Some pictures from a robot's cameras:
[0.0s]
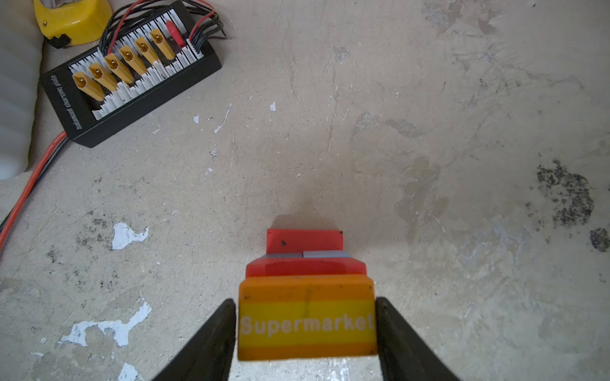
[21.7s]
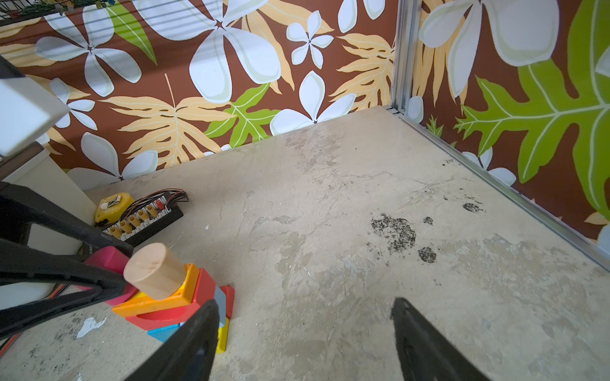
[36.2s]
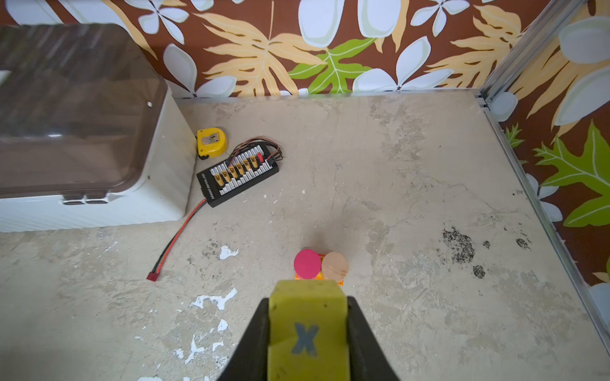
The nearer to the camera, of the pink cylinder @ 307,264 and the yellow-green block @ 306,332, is the yellow-green block.
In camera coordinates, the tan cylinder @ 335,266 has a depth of 0.230 meters.
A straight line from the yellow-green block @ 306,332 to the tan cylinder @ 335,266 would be 0.158 meters long.
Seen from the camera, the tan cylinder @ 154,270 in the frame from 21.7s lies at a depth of 0.148 meters.
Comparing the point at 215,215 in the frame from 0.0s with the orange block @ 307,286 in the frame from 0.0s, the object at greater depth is the point at 215,215 in the frame from 0.0s.
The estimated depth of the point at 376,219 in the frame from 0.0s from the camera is 0.186 meters.
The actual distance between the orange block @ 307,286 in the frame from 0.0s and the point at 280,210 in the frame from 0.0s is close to 0.106 meters.
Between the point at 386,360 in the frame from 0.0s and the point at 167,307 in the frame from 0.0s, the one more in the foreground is the point at 386,360 in the frame from 0.0s.
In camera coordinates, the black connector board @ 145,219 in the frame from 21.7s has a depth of 0.355 meters.
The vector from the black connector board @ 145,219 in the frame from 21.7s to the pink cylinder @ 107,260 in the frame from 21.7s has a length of 0.235 meters.
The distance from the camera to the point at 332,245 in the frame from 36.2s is 0.359 meters.
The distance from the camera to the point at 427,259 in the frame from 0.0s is 0.181 meters.
